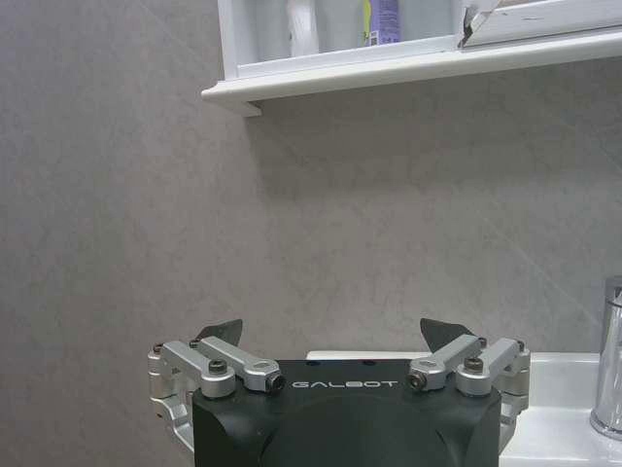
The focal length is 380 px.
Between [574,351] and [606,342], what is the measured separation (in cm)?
8.7

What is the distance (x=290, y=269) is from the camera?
595 millimetres

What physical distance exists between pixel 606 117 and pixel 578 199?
10.6 centimetres

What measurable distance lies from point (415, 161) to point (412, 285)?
17.7cm

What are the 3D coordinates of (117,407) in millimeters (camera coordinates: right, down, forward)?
(-364, 314, 707)

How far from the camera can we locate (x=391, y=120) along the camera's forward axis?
53.2 cm

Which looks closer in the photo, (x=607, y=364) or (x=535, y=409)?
(x=607, y=364)

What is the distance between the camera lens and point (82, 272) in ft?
2.227

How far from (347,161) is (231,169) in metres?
0.179

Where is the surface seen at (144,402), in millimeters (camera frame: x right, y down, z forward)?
(-307, 299, 694)

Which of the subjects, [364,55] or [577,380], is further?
[577,380]

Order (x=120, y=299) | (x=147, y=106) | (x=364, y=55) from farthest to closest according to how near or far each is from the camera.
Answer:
(x=120, y=299) > (x=147, y=106) > (x=364, y=55)

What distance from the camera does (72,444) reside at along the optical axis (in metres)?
0.744

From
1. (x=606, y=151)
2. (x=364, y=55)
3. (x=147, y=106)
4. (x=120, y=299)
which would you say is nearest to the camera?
(x=364, y=55)

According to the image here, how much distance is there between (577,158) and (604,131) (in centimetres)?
4.3

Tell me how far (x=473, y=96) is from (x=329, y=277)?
1.050 ft

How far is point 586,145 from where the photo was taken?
1.600 feet

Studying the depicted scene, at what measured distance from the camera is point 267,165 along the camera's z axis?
578 mm

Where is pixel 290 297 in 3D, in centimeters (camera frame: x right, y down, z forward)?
(-3.5, 9.2, 60.1)

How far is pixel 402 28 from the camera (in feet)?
1.668

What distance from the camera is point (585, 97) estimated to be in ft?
1.576

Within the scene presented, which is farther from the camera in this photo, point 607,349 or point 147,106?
point 147,106

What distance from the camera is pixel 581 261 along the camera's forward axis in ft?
1.669
